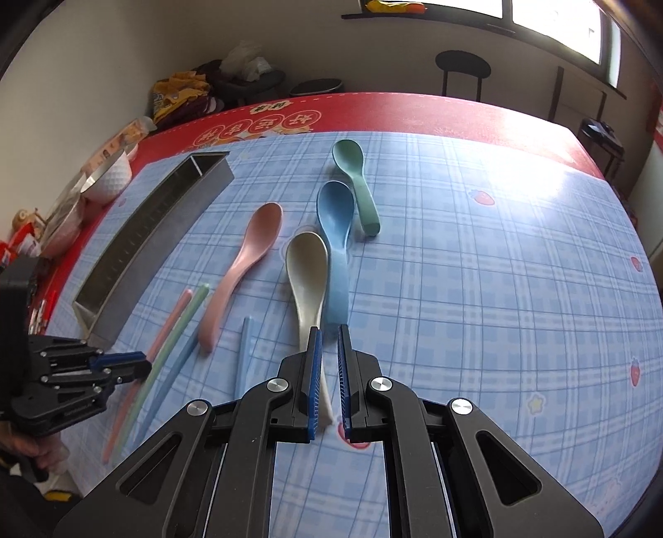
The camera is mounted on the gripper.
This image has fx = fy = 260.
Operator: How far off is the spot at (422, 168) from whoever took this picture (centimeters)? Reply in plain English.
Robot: From where the picture was taken, the spot at (422, 168) is about 27.0 cm away.
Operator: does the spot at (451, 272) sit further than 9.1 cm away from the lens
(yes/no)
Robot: yes
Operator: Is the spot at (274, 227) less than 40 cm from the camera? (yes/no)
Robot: yes
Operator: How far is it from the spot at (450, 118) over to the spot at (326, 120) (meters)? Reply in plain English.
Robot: Straight-line distance, the spot at (450, 118) to the spot at (326, 120): 0.215 m.
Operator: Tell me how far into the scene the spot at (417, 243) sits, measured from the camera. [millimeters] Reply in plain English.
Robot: From the viewpoint of this photo, the spot at (417, 243) is 215 mm away.
